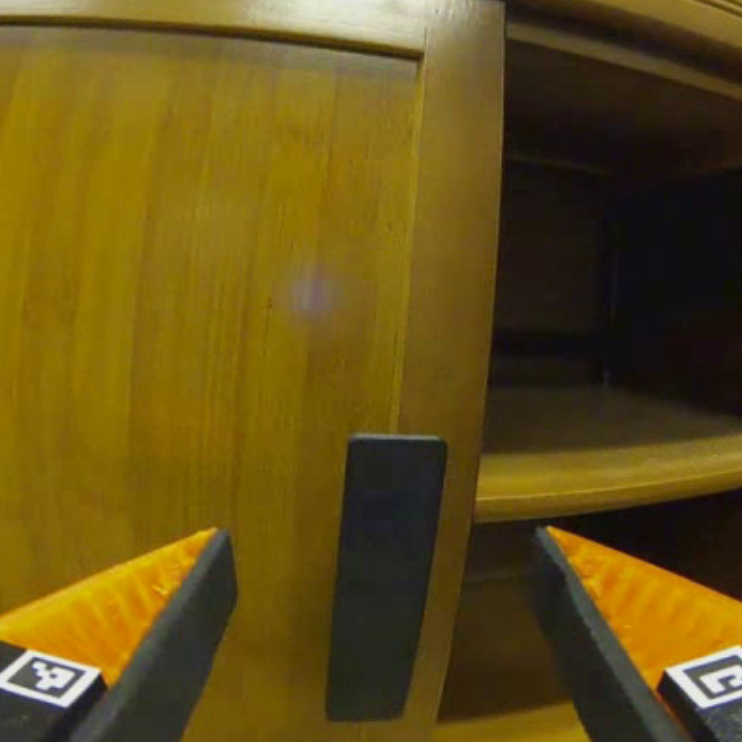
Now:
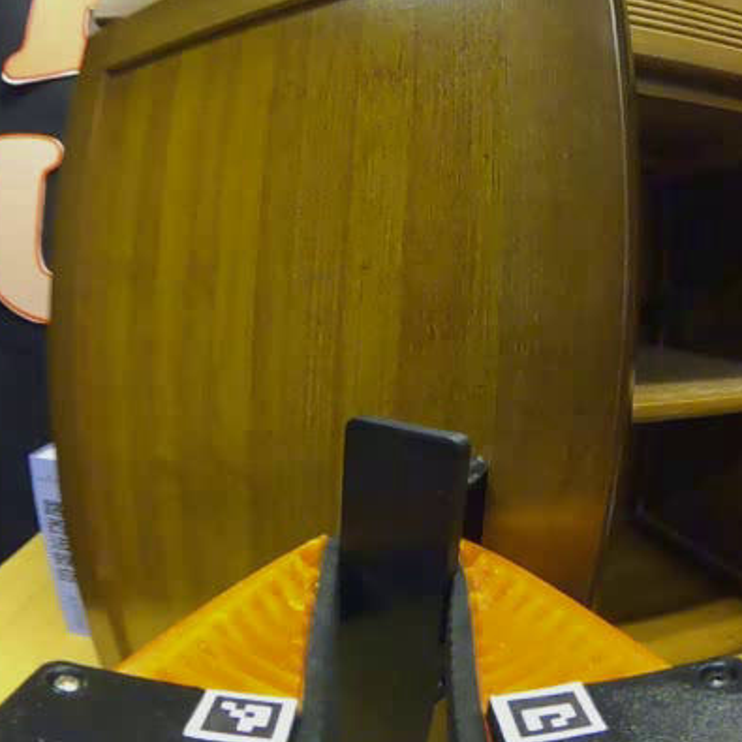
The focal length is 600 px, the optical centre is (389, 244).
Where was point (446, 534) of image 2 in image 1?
on the gripper
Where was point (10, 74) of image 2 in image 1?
out of view
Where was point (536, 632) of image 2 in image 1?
on the gripper
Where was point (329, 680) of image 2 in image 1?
on the gripper
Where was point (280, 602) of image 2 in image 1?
on the gripper
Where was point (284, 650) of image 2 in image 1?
on the gripper
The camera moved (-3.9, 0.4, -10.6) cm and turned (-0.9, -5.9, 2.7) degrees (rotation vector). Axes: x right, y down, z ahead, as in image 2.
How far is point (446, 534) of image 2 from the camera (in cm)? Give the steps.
Match in image 1: it moves with the camera, so can't triangulate
Depth by eye ≈ 11.4 cm
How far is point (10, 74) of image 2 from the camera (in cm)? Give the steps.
Match in image 1: out of view, so can't triangulate
Depth by eye ≈ 77.8 cm
